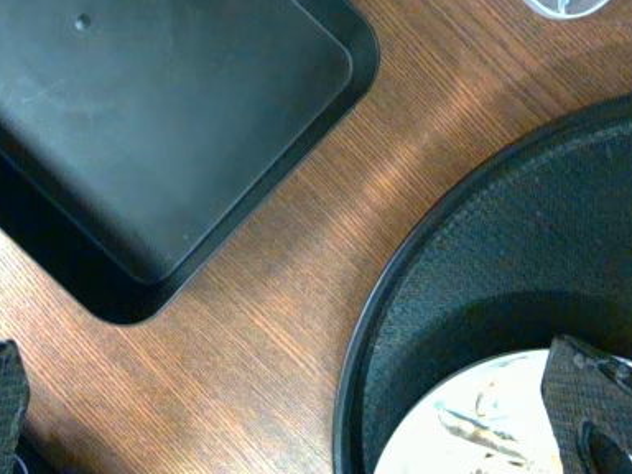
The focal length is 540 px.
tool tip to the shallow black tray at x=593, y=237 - 237 millimetres
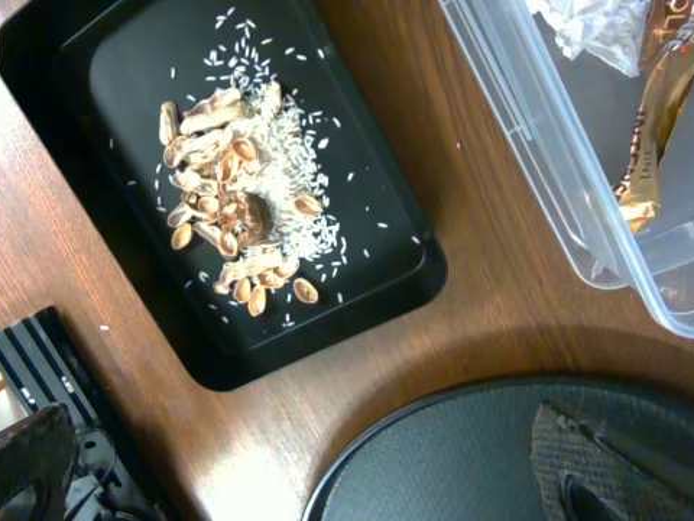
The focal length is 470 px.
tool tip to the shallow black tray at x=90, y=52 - 313 millimetres
